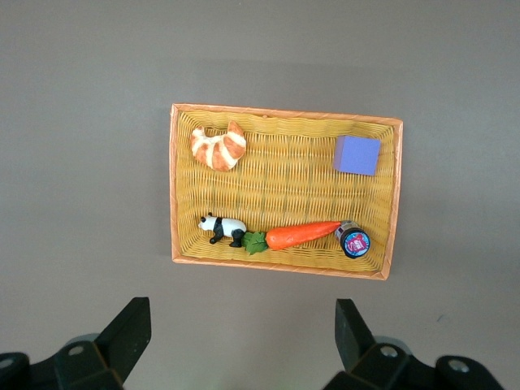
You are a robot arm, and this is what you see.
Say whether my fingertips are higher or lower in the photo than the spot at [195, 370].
Higher

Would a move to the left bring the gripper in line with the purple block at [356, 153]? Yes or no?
No

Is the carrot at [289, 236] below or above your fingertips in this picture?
Above

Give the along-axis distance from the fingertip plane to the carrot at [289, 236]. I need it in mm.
423 millimetres

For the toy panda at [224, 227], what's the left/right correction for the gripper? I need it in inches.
2.4 inches to the left

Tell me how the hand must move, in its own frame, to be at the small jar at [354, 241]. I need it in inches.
6.5 inches to the right, then 1.7 inches down, then 14.2 inches forward

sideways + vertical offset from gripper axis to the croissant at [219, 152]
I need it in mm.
66 millimetres to the left, then 109 millimetres up

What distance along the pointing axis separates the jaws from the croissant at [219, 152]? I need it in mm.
404 millimetres

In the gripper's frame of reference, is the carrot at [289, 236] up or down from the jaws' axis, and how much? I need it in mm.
45 millimetres down

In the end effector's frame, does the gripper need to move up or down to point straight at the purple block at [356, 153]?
Up

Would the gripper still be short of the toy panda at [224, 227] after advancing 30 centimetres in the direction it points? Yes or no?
Yes

